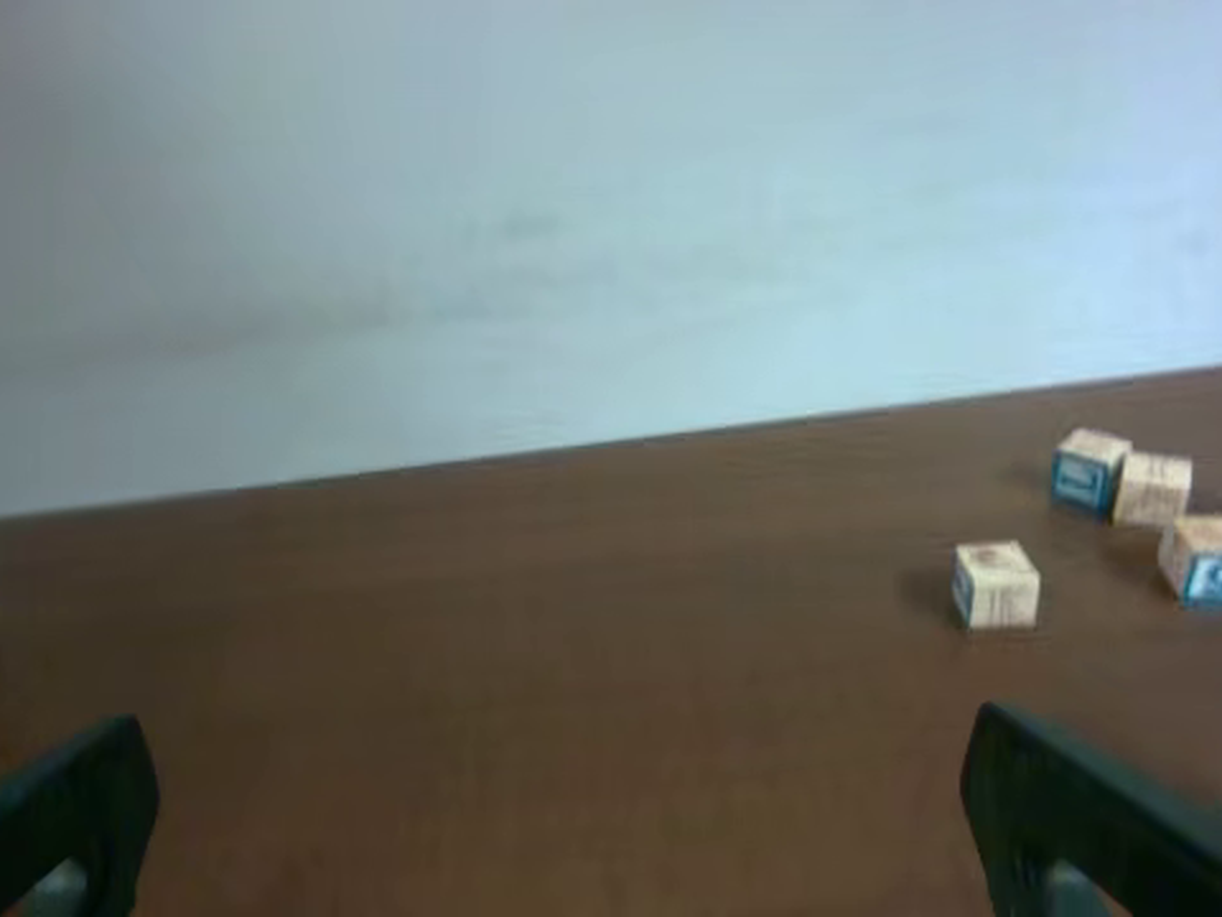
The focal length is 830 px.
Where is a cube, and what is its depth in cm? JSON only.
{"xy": [996, 574], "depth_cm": 40.0}
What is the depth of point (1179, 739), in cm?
34.0
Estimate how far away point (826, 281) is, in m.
0.57
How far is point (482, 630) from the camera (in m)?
0.47
